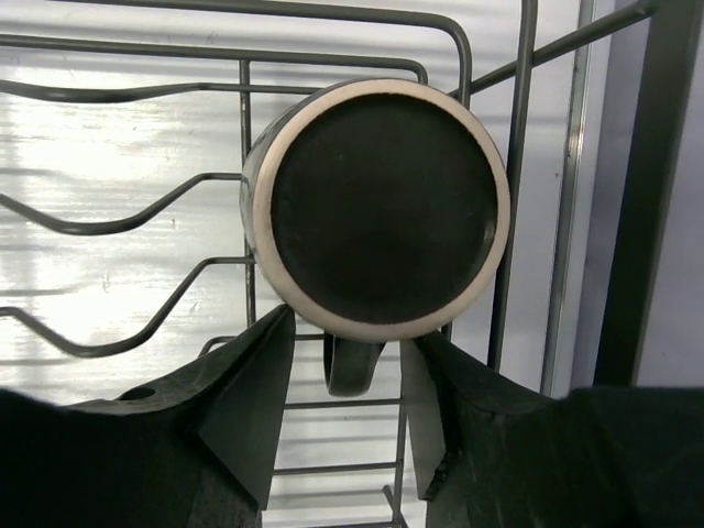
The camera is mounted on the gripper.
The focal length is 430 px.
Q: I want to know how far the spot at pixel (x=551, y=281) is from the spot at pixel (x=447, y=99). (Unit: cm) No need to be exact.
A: 15
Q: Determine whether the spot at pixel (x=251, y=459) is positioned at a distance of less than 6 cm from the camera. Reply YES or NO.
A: NO.
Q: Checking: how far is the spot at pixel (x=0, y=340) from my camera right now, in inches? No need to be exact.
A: 7
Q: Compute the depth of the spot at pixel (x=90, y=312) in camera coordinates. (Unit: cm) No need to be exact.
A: 18
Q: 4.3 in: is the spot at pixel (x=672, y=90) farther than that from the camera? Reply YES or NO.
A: NO.
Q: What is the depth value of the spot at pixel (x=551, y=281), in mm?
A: 205
